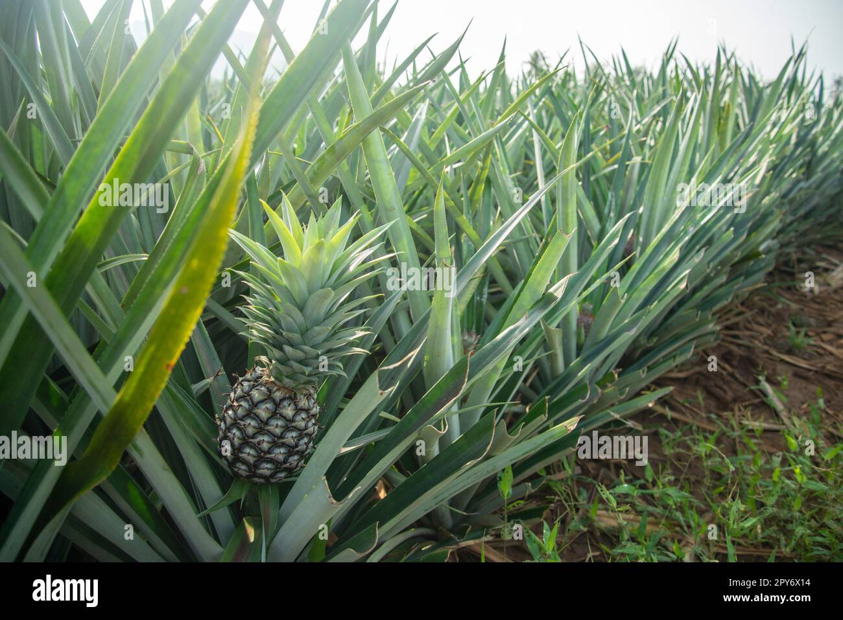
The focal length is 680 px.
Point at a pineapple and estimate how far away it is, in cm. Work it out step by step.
Pixel: (294, 340)
Edges: (253, 482), (334, 204)
Size in pixels = √((334 − 253)² + (482 − 204)²) = 290 px
Physical size ≈ 33.0 cm
Depth = focal length × physical size / size in pixels = 680 × 33.0 / 290 = 77.4 cm
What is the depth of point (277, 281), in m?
0.759
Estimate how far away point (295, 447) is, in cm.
78.6
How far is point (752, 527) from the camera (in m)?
1.109
